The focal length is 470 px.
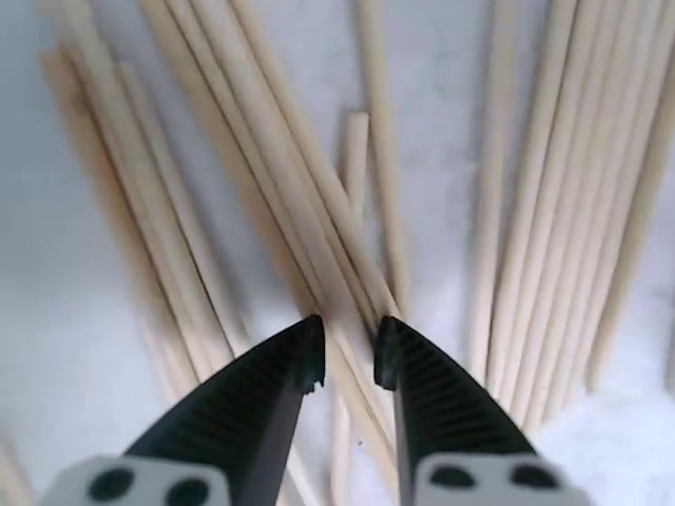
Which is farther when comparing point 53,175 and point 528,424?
point 528,424

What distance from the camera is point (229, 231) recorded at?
13.3 cm

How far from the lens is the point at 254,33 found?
0.389 feet

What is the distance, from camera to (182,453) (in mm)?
83

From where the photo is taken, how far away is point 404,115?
13.5 centimetres

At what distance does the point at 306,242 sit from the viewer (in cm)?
13.6

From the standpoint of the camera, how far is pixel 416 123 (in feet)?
0.45

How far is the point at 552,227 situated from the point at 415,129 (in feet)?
0.20

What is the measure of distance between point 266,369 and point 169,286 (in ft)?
0.14

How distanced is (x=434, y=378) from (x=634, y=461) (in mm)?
122

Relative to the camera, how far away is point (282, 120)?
4.94 inches

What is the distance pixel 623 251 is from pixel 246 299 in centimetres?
12.9

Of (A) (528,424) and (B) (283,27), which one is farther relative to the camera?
(A) (528,424)

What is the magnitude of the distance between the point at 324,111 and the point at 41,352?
0.10 meters

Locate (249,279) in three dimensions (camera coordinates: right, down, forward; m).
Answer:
(-0.028, 0.008, 0.138)

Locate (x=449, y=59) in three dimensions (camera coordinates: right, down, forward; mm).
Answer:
(29, -54, 133)

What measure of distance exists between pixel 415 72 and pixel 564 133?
0.178 ft

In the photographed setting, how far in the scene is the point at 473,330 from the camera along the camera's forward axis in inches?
6.38

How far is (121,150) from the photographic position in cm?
11.7

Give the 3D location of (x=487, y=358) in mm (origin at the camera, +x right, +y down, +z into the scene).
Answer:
(49, 37, 167)

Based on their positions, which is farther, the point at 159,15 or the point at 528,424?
the point at 528,424
